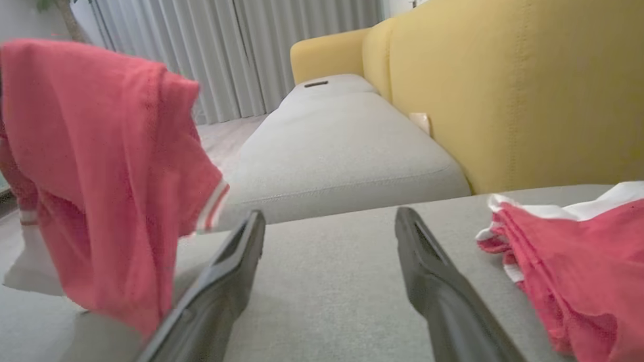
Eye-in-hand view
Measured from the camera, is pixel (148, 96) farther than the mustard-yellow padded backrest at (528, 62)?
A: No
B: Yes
A: No

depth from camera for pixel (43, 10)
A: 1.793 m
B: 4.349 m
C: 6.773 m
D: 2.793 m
D: 2.793 m

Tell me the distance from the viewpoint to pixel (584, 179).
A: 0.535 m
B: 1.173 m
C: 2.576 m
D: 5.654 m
A: 0.535 m

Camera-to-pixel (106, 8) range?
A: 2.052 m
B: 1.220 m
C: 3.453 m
C: 3.453 m

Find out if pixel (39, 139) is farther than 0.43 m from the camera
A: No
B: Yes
A: No

